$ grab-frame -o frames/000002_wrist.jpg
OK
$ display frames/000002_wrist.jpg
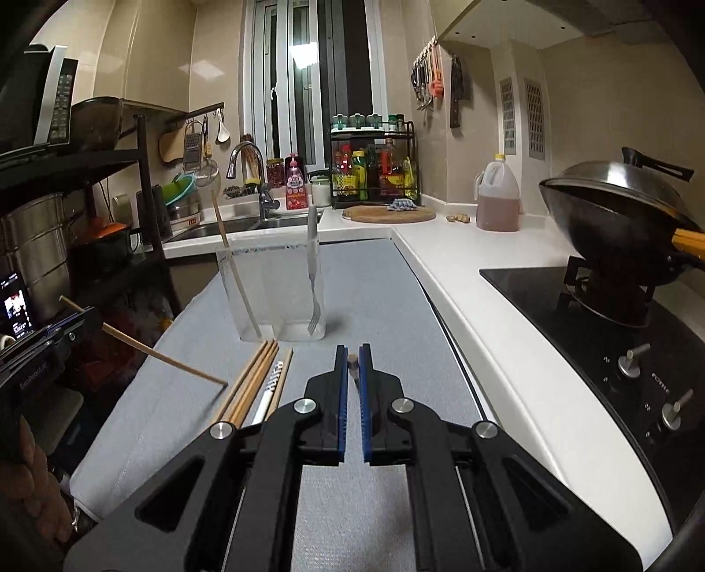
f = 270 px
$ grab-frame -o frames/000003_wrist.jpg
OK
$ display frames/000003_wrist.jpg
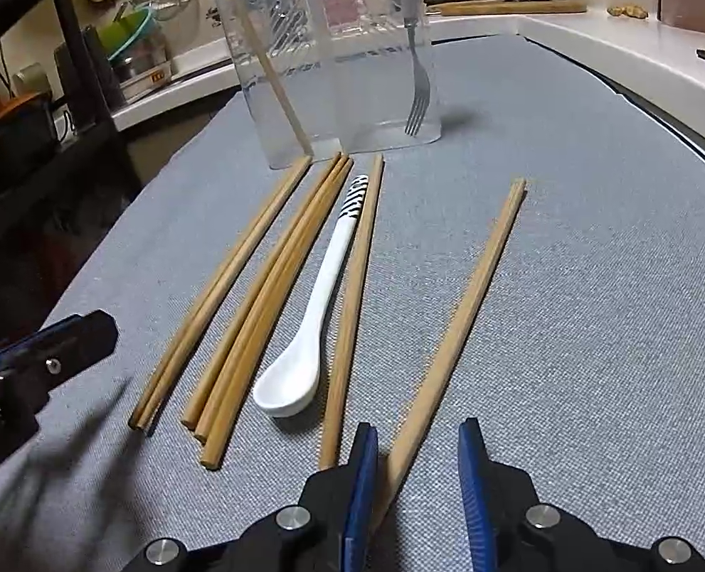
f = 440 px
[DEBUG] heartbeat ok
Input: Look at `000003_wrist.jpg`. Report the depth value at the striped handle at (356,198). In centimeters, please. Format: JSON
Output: {"answer_cm": 25.4}
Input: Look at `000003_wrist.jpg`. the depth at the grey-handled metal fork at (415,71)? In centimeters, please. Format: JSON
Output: {"answer_cm": 29.1}
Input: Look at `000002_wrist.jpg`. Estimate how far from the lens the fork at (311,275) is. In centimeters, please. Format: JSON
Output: {"answer_cm": 36.6}
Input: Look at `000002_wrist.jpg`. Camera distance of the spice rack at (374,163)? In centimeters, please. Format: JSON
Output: {"answer_cm": 117.9}
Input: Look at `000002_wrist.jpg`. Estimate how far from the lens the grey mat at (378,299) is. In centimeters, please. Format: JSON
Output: {"answer_cm": 49.3}
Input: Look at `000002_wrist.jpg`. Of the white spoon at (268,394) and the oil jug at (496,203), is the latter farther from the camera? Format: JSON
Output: {"answer": true}
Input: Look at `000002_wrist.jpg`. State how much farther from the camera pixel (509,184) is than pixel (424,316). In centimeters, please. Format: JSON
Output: {"answer_cm": 26.4}
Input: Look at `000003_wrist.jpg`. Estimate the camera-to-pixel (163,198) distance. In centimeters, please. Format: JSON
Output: {"answer_cm": 37.4}
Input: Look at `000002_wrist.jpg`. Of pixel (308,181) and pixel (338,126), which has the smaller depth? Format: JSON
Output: {"answer": "pixel (338,126)"}
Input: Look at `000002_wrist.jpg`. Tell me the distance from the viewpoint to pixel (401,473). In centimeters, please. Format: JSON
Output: {"answer_cm": 20.0}
